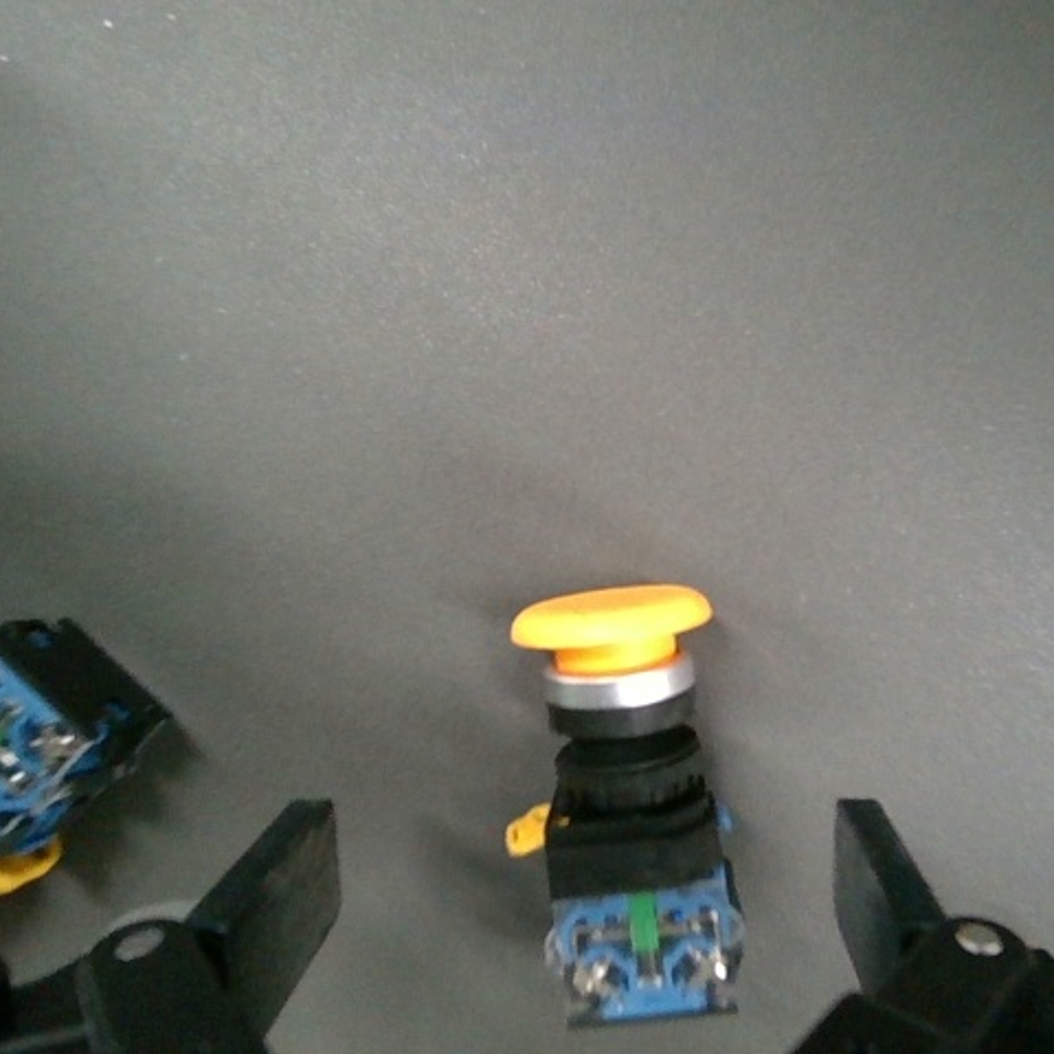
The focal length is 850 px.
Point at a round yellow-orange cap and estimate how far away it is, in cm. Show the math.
Pixel: (602, 631)
Endpoints: (520, 645), (711, 617)
Size in the image = √((711 − 520)² + (645 − 617)²) = 193 px
Actual size ≈ 3.6 cm
Distance from the camera = focal length × actual size ÷ size in the image = 850 × 3.6 ÷ 193 = 15.9 cm
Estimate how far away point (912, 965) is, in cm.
10.0
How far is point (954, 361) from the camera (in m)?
0.181
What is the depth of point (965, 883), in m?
0.180
